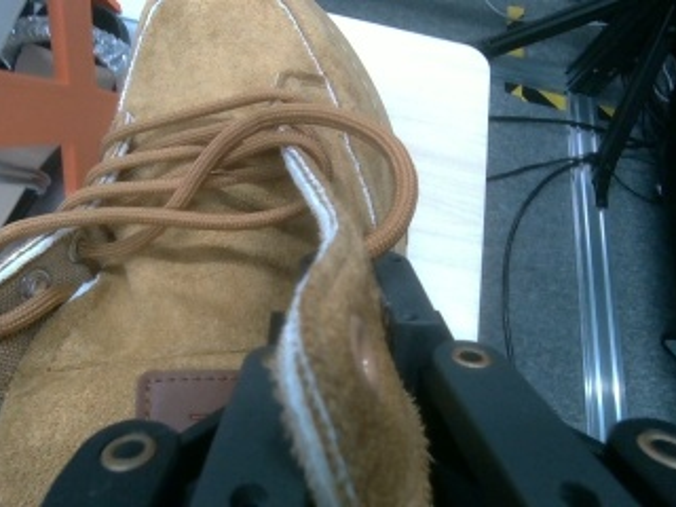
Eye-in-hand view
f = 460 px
[request] Depth comparison between the spot at 609,315 and the spot at 603,87: which is farther? Reply in plain English.
[reply] The spot at 603,87 is the farther one.
[request] how far is the spot at 609,315 from the spot at 617,119 in real life
Reply in plain English.
[reply] About 46.5 centimeters apart.
[request] Depth reading at the spot at 666,284? Reply in plain English.
[reply] Roughly 112.2 centimeters.
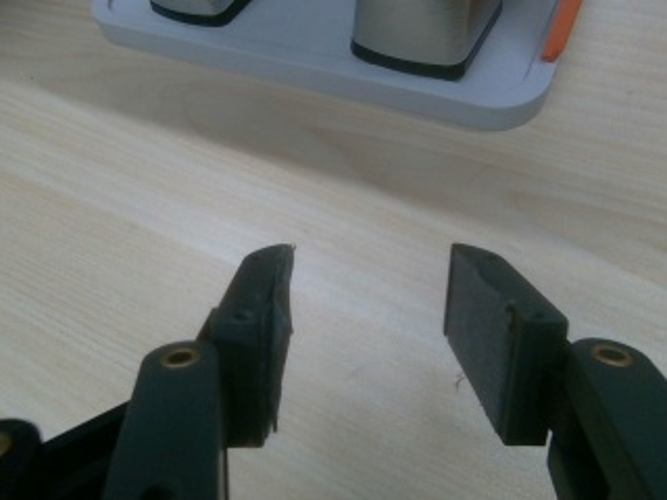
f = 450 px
[request] Depth comparison between the spot at 524,378 and the spot at 257,44: which is farther? Reply in plain English.
[reply] The spot at 257,44 is the farther one.
[request] how far is the spot at 524,378 from the spot at 557,98 in real life
Reply in plain English.
[reply] About 15.0 centimeters apart.
[request] Depth reading at the spot at 399,390? Reply in plain English.
[reply] Roughly 14.0 centimeters.
